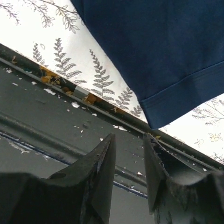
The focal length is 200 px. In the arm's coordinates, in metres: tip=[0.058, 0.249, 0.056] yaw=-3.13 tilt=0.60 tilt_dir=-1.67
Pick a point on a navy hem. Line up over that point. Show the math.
Navy hem: pixel (220, 80)
Spot straight below the gripper: (126, 117)
Error right in the image ≈ 0.091 m
Error up in the image ≈ 0.036 m
Image right, in the arm's axes = (cos(yaw), sin(yaw)) = (cos(-3.13), sin(-3.13)) = (-1.000, -0.012)
Image up, in the arm's axes = (-sin(yaw), cos(yaw)) = (0.012, -1.000)
Move = error right * image right + error up * image up = 0.091 * (-1.000, -0.012) + 0.036 * (0.012, -1.000) = (-0.091, -0.037) m
Target = tip + move = (0.058, 0.249) + (-0.091, -0.037) = (-0.033, 0.212) m
Length of the move = sqrt((-0.091)^2 + (-0.037)^2) = 0.098 m
Lined up before the move (within 0.02 m)? 0.098 >= 0.02, so no
